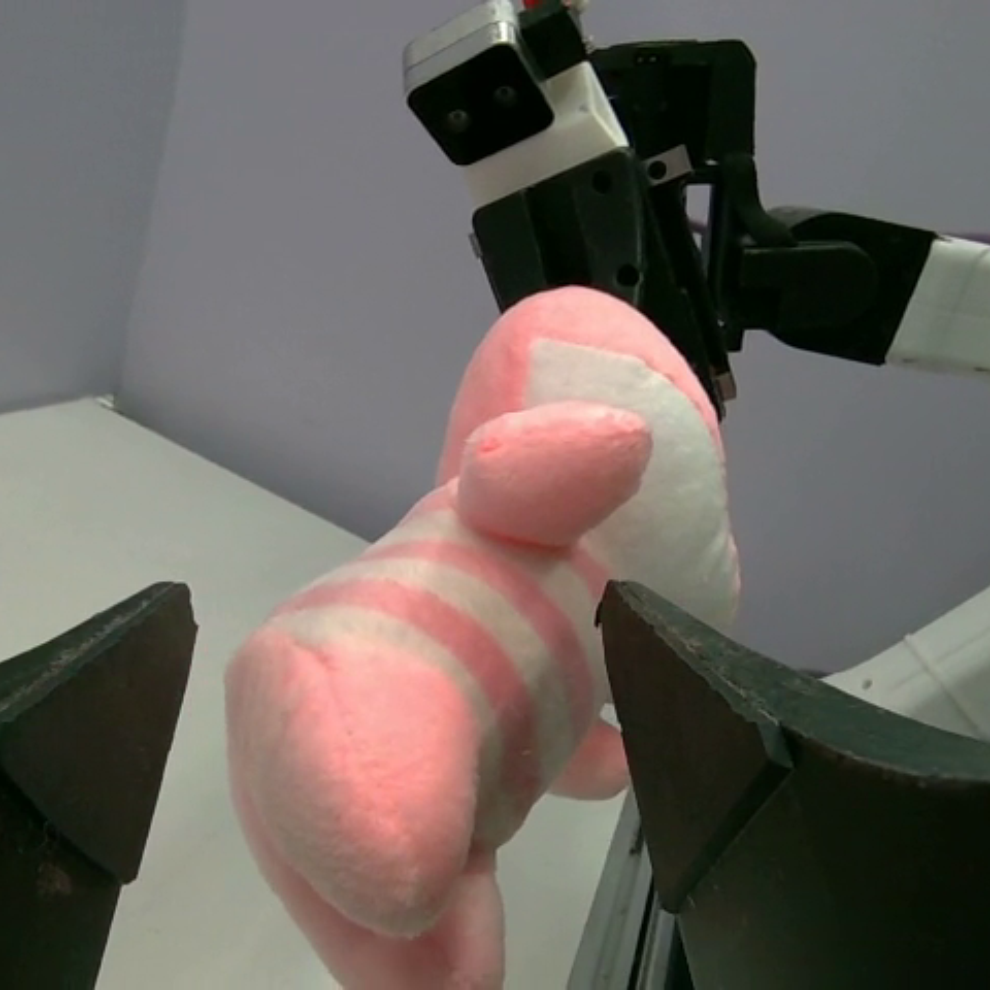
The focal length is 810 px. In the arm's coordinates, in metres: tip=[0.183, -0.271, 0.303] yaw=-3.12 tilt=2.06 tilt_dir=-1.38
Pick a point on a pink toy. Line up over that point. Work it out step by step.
Pink toy: pixel (425, 691)
Where the gripper would land: (397, 594)
Gap right in the picture ≈ 0.006 m
Gap up in the picture ≈ -0.025 m
Picture right, in the arm's axes = (cos(yaw), sin(yaw)) = (cos(-3.12), sin(-3.12)) = (-1.000, -0.022)
Picture up, in the arm's axes = (-sin(yaw), cos(yaw)) = (0.022, -1.000)
Move = gap right × picture right + gap up × picture up = 0.006 × (-1.000, -0.022) + (-0.025) × (0.022, -1.000) = (-0.007, 0.025) m
New position = tip + move = (0.183, -0.271) + (-0.007, 0.025) = (0.176, -0.246) m
Distance to move = √((-0.007)² + 0.025²) = 0.026 m
Lined up before the move (within 0.02 m)? 0.026 ≥ 0.02, so no
